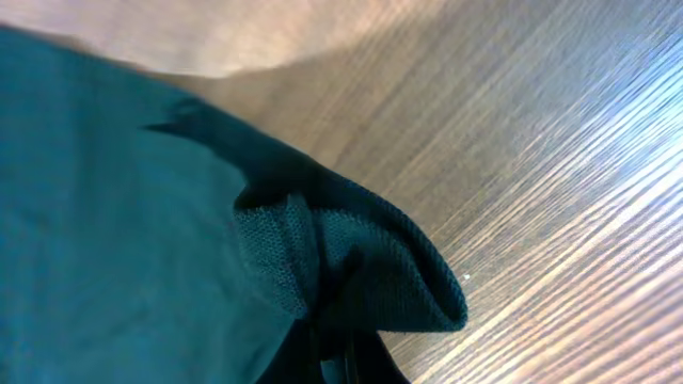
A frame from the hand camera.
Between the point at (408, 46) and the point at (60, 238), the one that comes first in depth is the point at (408, 46).
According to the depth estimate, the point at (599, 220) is 6.3 inches from the camera.
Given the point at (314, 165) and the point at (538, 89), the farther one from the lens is the point at (314, 165).
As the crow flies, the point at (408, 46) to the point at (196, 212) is 6.2 inches.
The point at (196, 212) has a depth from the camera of 8.6 inches.
